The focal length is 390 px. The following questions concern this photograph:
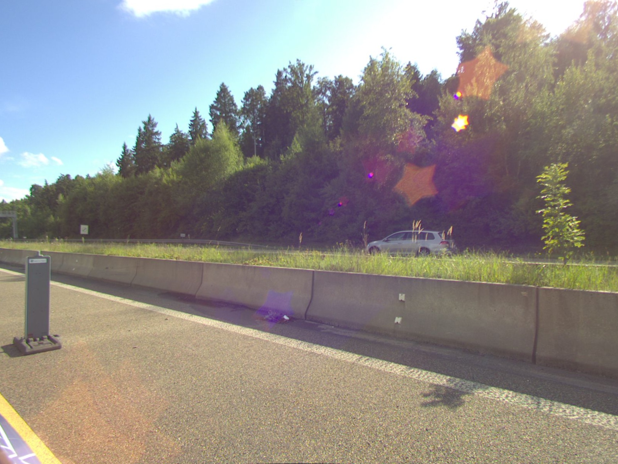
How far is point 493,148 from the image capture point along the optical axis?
81.8 feet

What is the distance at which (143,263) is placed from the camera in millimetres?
11209

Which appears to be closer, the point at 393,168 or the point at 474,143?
the point at 474,143

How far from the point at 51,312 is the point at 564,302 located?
8732 mm

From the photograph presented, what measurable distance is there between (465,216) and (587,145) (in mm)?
7740

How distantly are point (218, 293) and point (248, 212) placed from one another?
35435 millimetres

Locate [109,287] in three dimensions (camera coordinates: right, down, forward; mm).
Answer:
(-6091, 1633, 11678)

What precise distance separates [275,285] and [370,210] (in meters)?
24.3

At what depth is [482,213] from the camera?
26934 mm

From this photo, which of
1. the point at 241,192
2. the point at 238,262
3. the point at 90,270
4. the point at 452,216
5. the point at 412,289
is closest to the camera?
the point at 412,289

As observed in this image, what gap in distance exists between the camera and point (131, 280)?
1144 centimetres

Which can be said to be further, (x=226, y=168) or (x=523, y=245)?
(x=226, y=168)

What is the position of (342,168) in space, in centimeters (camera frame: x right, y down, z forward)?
(287, -535, 3311)

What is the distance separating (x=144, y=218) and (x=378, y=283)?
58659 millimetres

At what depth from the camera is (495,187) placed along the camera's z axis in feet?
92.5

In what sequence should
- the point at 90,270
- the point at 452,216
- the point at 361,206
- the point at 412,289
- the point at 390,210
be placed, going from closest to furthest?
the point at 412,289 → the point at 90,270 → the point at 452,216 → the point at 390,210 → the point at 361,206

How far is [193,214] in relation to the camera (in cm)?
4737

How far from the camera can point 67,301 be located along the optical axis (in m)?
8.95

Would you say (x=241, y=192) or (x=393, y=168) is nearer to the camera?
(x=393, y=168)

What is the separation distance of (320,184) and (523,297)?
3222cm

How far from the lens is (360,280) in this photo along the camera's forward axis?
6160mm

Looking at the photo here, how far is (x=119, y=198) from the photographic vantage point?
61748 millimetres

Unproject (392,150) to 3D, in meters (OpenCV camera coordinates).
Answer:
(6.53, -6.24, 30.36)
